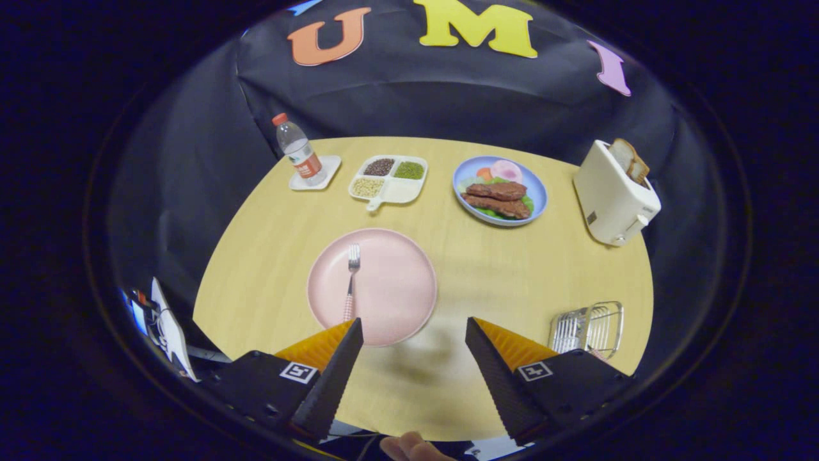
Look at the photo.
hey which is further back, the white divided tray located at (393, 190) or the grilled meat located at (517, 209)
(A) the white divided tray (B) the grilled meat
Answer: (A)
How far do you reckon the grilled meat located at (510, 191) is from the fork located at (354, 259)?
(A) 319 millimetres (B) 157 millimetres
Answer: (A)
